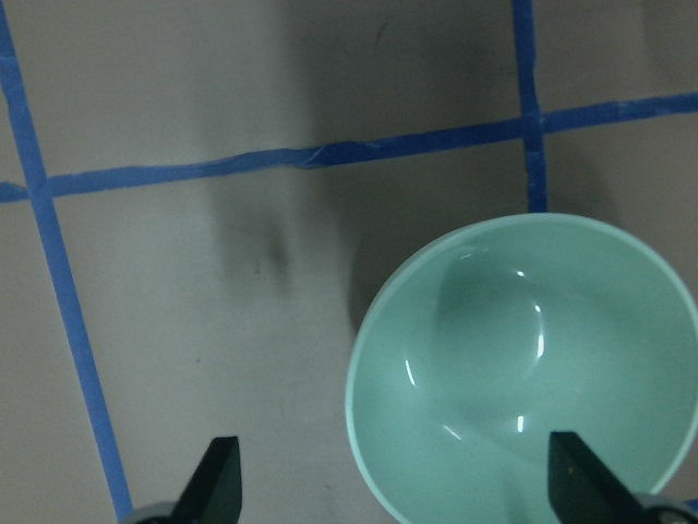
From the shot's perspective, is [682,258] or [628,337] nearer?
[628,337]

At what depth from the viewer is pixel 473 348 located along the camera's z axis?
26.4 centimetres

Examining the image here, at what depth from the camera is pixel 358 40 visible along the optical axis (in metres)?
0.233

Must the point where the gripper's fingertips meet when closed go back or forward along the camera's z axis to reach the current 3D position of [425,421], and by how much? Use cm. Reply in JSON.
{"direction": "forward", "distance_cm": 9.6}

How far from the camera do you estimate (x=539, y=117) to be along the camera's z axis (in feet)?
0.807

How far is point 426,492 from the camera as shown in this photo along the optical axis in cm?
22.9

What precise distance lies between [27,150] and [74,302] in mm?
75

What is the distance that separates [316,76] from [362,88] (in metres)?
0.022

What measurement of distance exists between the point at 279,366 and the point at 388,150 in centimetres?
12.4

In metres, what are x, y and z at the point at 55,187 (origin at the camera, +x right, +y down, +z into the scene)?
(-0.139, -0.036, 0.237)

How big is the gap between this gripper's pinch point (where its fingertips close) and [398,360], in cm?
9.1

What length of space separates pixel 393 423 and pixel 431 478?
0.103 feet

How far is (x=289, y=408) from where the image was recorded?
27.1 centimetres

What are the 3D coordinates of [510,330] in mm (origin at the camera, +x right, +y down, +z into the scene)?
(83, 34, 263)

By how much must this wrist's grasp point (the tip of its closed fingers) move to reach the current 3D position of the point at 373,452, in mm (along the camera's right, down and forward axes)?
(-3, 22, 52)

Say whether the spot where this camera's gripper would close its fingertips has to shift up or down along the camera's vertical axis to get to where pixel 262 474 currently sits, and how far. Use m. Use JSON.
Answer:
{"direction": "down", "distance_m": 0.058}

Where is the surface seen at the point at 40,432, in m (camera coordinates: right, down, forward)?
(-0.163, 0.088, 0.264)

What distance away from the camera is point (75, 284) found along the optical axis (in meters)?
0.248

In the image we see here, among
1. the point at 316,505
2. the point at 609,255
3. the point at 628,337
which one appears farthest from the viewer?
the point at 316,505

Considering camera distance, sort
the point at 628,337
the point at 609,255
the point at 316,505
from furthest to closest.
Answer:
the point at 316,505 → the point at 628,337 → the point at 609,255

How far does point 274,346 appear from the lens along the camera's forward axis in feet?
0.862

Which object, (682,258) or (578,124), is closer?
(578,124)

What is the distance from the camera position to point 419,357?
0.257 meters

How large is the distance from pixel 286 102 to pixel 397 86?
5.3 cm

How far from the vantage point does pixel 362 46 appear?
234 millimetres

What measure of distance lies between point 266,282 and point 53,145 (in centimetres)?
11.6
